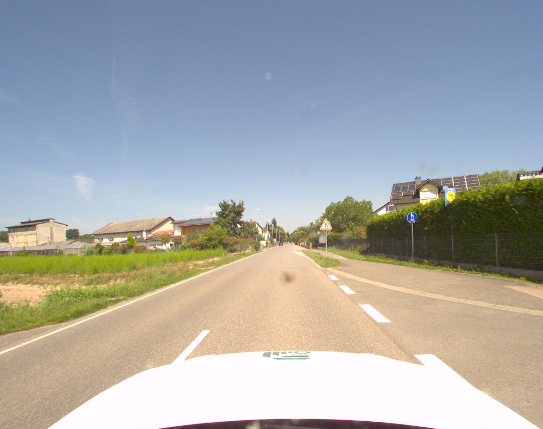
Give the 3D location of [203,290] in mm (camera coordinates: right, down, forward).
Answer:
(-2236, 2496, 9718)

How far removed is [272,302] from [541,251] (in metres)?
8.94

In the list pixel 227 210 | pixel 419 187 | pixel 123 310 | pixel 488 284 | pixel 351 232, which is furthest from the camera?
pixel 227 210

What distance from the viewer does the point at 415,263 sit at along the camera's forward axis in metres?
15.5

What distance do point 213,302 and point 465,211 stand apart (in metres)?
11.2

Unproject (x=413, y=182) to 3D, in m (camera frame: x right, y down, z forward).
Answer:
(24.42, -5.33, 50.31)

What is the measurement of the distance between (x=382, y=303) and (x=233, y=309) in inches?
138

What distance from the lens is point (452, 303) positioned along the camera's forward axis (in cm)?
660

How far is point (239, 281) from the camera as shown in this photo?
449 inches

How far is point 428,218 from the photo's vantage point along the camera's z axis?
15206mm

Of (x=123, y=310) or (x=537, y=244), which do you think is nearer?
(x=123, y=310)

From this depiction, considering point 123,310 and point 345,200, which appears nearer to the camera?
point 123,310

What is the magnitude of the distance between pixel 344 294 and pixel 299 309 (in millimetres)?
2200

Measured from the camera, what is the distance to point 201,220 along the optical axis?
230ft

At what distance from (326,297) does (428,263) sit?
29.9ft

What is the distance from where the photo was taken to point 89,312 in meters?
7.11

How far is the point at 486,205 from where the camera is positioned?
11.1 m

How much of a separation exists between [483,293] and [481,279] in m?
2.61

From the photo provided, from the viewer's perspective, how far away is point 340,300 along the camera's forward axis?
7275 millimetres

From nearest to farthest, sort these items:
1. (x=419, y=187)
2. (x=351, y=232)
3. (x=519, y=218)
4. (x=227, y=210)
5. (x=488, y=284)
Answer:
(x=488, y=284)
(x=519, y=218)
(x=351, y=232)
(x=419, y=187)
(x=227, y=210)

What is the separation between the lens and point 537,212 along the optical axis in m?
9.20

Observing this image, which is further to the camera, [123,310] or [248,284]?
[248,284]

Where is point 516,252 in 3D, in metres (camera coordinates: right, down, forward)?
(8.59, 1.31, 9.96)
